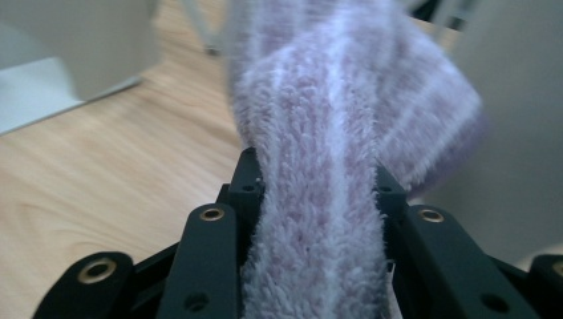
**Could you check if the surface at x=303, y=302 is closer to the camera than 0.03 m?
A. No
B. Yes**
A

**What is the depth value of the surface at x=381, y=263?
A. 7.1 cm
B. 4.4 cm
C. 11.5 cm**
A

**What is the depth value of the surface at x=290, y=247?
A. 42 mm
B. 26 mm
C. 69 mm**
C

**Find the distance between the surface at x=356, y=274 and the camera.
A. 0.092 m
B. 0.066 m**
B

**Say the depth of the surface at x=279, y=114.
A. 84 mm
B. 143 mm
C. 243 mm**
A

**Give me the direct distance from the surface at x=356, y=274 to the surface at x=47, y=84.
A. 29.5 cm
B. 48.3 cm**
A

